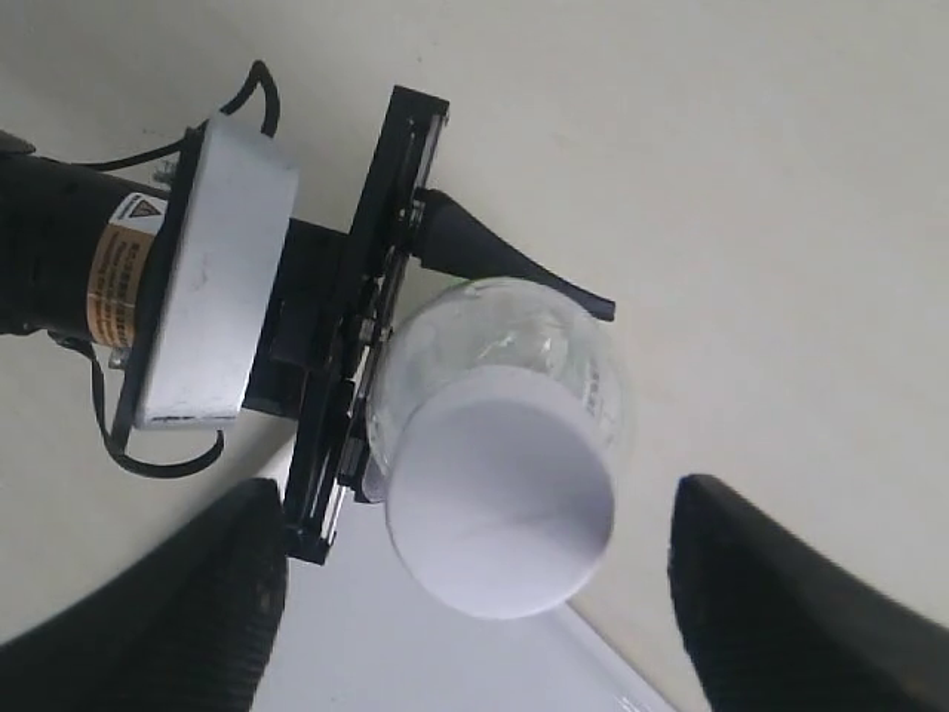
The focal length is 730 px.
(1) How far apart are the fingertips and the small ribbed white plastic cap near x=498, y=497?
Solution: Looks like 0.8 cm.
